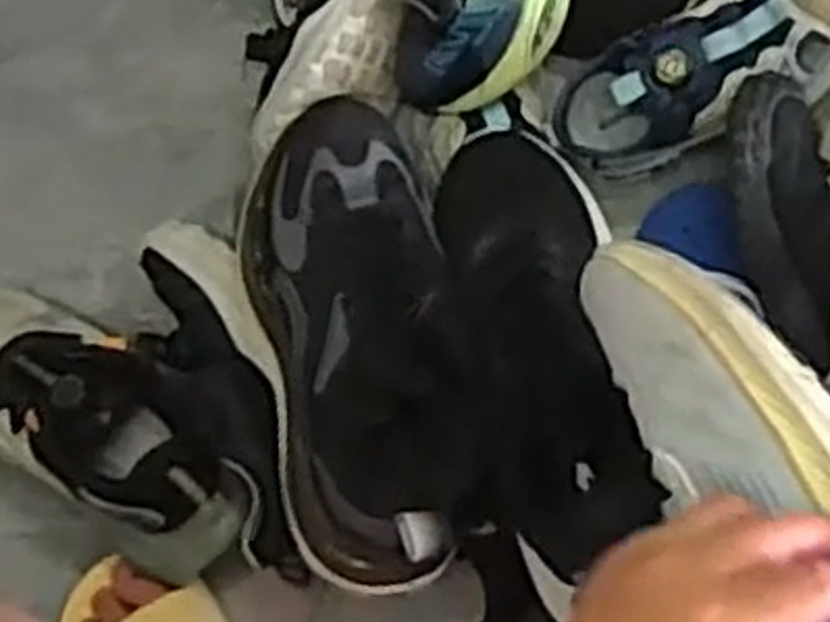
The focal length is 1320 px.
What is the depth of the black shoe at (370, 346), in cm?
73.7
